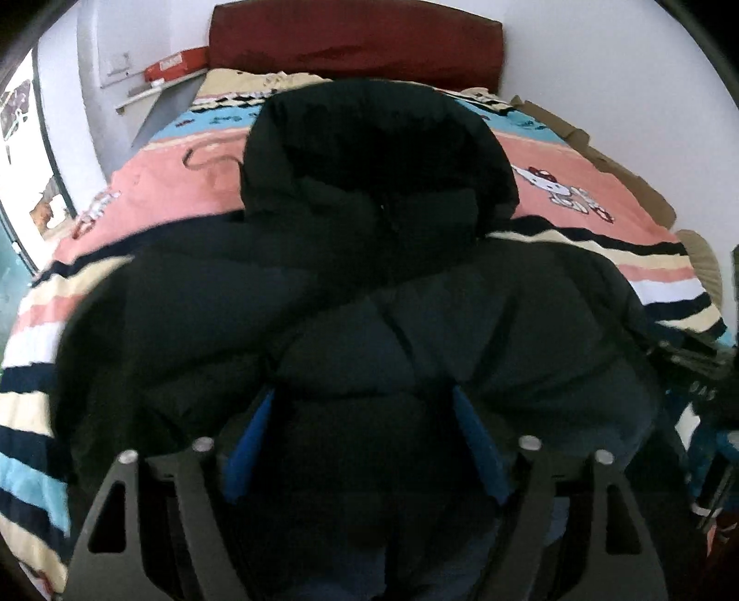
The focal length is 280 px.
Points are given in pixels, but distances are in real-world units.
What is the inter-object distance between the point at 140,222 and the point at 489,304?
1.324 ft

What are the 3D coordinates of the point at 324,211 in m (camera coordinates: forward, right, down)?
(0.224, -0.035, -0.084)

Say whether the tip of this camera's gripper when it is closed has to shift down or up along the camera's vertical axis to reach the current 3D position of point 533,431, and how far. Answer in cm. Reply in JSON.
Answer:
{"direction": "down", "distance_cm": 2.1}

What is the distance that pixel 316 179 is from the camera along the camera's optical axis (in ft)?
0.746

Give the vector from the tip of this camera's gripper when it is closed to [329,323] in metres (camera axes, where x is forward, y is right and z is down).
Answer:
(0.001, -0.017, -0.029)

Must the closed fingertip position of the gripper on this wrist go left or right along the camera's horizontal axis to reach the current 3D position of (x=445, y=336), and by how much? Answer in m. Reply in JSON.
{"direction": "right", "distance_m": 0.036}

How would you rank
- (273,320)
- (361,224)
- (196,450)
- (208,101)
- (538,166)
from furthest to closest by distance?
(208,101) > (538,166) > (361,224) > (273,320) > (196,450)

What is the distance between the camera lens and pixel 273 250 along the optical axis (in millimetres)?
204

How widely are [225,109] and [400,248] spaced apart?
3.119 ft

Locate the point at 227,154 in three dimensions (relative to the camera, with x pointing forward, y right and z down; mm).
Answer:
(433, -264, -298)

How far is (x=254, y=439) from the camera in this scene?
8.0 cm

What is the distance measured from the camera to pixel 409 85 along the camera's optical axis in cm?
23.8

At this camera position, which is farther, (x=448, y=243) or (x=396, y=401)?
(x=448, y=243)

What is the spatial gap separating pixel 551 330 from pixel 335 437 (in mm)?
116

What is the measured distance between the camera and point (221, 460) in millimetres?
63

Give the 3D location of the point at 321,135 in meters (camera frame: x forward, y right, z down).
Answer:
(0.234, -0.043, -0.170)

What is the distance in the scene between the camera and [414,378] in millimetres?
118

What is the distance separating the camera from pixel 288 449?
3.67 inches

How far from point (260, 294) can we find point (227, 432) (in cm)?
7.7

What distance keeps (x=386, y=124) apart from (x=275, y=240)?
17.0 centimetres

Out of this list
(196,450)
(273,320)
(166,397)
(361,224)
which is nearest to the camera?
(196,450)

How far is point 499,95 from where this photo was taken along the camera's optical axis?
1.094 m

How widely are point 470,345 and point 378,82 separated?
27.7 centimetres

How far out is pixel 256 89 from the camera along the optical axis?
0.832 metres

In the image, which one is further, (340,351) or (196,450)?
(340,351)

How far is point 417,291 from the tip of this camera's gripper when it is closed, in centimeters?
5.2

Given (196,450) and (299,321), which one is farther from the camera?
(299,321)
